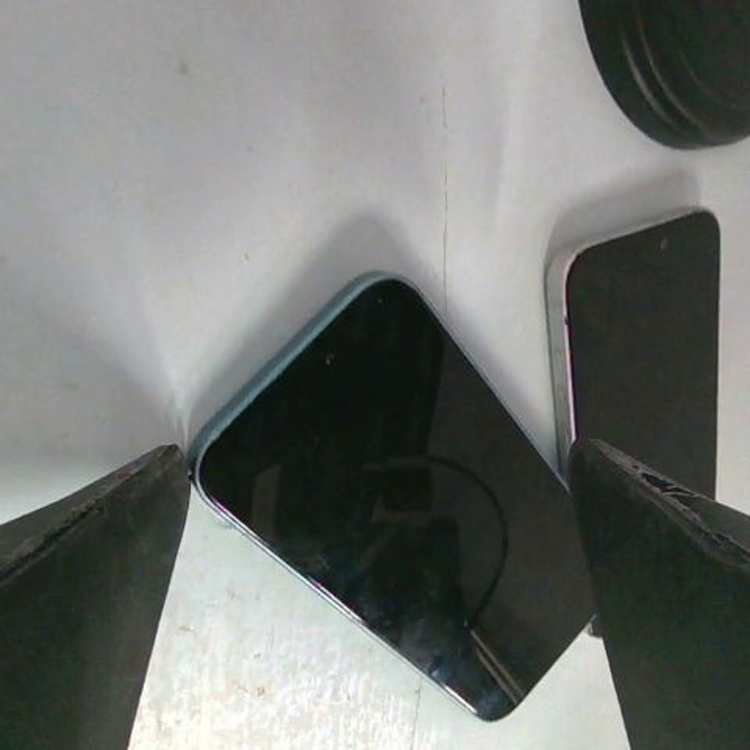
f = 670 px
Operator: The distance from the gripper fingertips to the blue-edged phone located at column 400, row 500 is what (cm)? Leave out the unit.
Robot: 3.7
